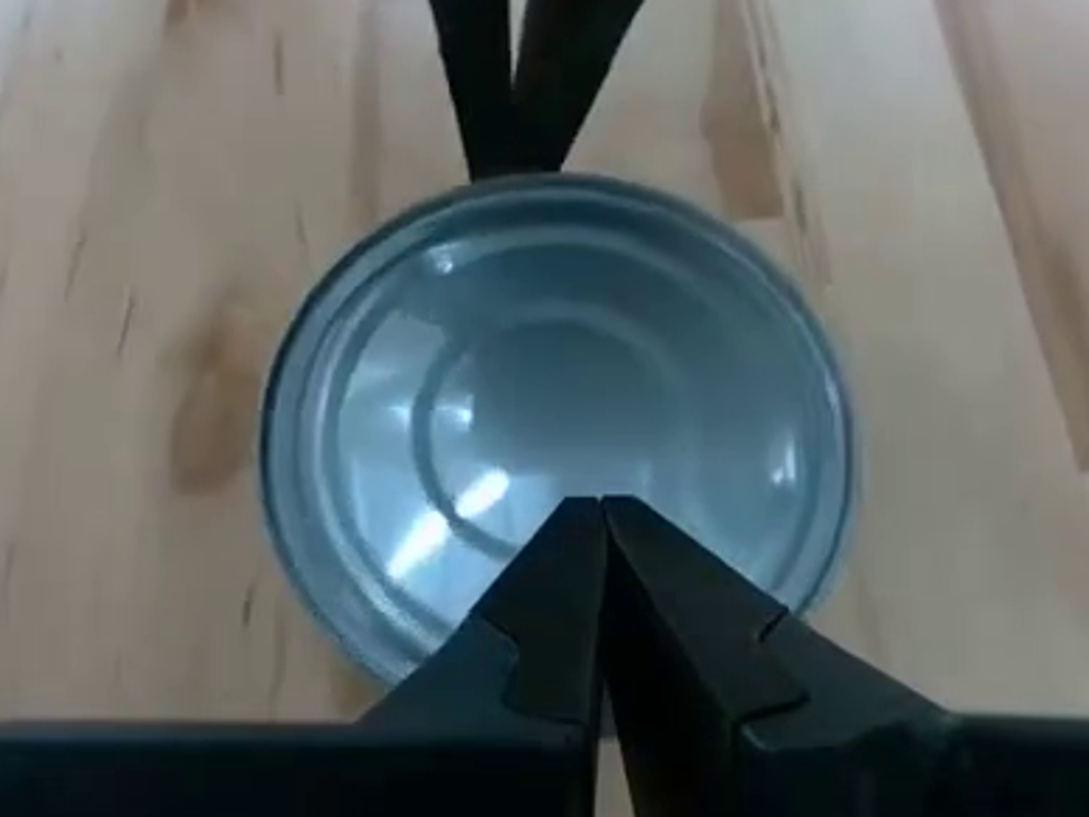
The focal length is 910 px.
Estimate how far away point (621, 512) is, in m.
0.100
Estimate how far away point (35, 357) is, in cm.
17.2
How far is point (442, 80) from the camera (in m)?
0.198
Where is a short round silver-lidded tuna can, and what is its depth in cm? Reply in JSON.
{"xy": [554, 346], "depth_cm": 13.0}
